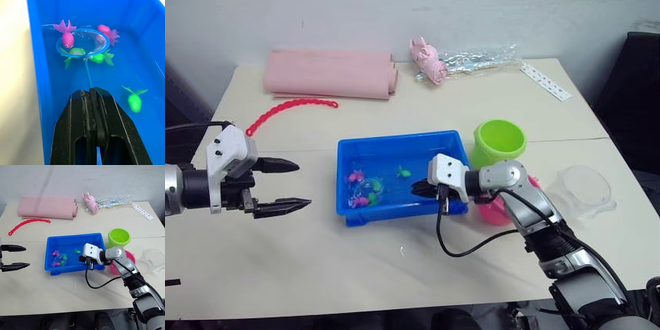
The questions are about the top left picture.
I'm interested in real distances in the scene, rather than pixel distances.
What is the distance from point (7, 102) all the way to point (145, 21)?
242 millimetres

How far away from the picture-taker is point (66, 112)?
66 mm

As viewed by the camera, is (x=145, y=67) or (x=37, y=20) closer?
(x=37, y=20)

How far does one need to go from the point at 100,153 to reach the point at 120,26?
0.24 m

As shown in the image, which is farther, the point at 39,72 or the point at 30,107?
the point at 30,107

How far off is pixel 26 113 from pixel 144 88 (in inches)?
6.53

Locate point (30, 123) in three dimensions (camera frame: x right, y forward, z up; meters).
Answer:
(-0.063, 0.159, -0.049)

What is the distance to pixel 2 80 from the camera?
17.9 cm

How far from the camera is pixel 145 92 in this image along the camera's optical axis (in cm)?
19.3

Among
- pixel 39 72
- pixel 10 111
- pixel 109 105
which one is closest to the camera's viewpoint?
pixel 109 105

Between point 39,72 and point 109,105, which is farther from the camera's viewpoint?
point 39,72

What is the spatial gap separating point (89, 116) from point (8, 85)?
0.15 meters

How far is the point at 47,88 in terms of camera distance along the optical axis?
101 millimetres

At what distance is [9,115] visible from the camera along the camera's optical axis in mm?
159

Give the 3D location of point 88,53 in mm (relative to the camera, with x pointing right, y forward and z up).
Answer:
(8, 178, 38)

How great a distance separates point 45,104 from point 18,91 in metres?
0.10

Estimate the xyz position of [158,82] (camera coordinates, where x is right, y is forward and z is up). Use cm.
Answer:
(11.5, 20.6, -0.1)

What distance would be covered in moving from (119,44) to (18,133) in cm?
19.9

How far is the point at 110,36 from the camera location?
0.22 metres

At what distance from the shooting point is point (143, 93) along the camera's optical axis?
19.2 cm

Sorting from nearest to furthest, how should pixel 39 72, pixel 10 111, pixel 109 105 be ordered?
pixel 109 105 → pixel 39 72 → pixel 10 111

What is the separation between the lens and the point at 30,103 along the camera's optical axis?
6.74 inches

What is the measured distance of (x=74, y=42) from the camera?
0.637ft
